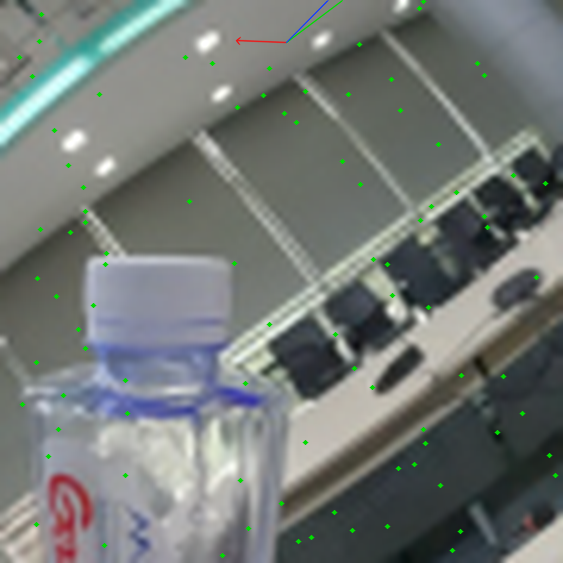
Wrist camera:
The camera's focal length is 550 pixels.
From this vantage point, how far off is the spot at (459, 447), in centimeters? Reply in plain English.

191 centimetres.

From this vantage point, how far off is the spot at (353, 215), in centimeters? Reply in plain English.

Depth: 559 centimetres.

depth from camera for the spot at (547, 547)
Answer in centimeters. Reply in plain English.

56 centimetres, roughly.

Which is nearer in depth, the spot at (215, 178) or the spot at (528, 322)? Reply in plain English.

The spot at (528, 322), I think.

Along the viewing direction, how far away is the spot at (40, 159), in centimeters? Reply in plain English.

362 centimetres or so.

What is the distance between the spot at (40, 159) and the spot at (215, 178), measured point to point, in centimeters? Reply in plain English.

The distance is about 207 centimetres.

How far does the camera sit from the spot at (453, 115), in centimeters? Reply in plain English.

That's 602 centimetres.

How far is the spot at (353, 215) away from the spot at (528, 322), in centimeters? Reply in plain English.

~406 centimetres

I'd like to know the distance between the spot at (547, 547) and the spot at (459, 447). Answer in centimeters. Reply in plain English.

approx 142 centimetres

